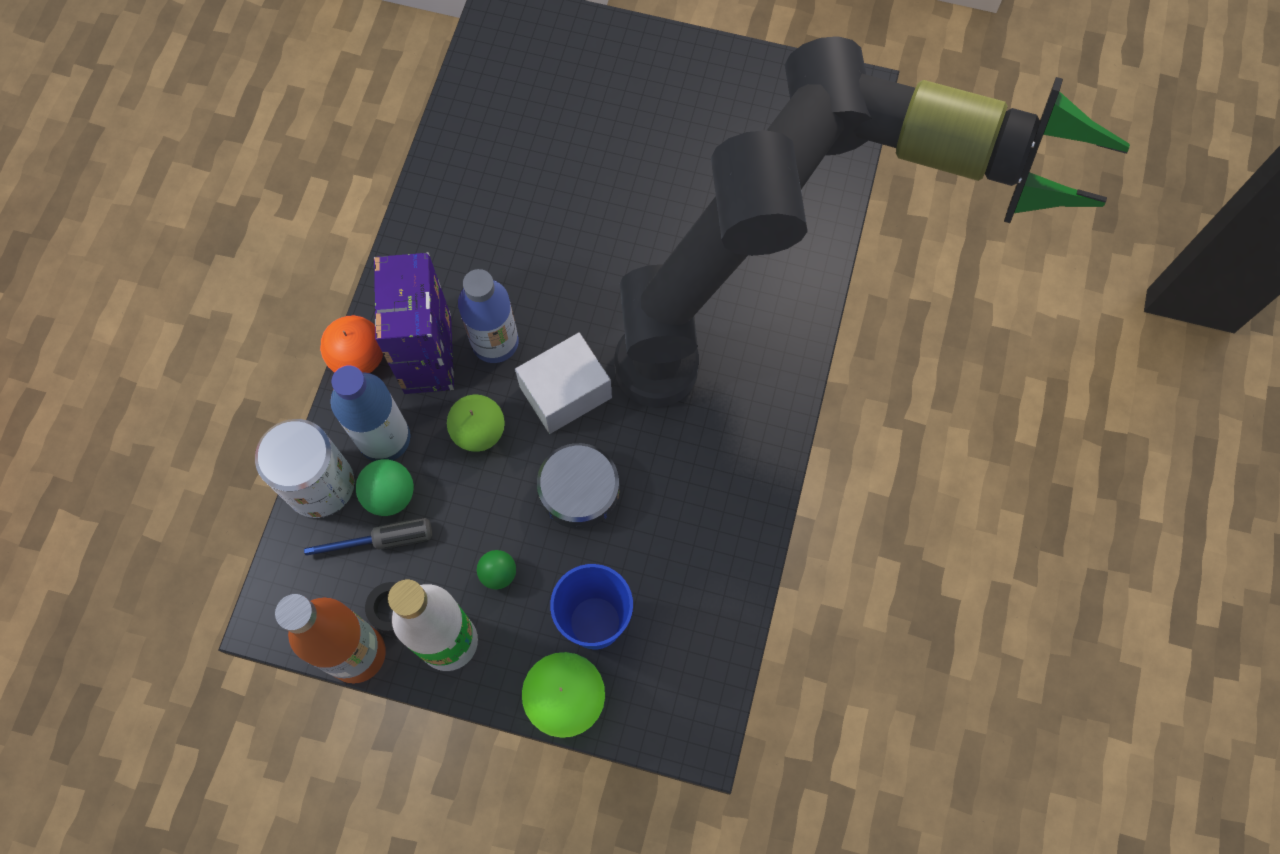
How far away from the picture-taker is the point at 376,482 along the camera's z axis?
120.3 centimetres

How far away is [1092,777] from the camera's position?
193.8 centimetres

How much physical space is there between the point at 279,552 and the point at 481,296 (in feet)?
1.130

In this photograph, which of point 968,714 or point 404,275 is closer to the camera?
point 404,275

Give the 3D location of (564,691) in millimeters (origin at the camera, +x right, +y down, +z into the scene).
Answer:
(-71, 248, 1120)

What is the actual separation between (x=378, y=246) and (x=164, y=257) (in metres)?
1.077

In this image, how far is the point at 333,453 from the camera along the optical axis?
1.173 meters

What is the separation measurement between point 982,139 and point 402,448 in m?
0.656

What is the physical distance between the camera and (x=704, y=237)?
1007 mm

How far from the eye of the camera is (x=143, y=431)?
2131 millimetres

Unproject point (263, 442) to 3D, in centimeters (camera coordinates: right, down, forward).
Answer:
(-36.7, 1.5, 116.3)

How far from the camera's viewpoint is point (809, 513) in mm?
2083

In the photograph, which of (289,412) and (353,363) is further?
(289,412)

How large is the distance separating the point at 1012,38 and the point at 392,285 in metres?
1.711

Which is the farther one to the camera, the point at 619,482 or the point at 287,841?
the point at 287,841

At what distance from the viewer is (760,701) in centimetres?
197.7

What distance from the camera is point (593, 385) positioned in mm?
1241
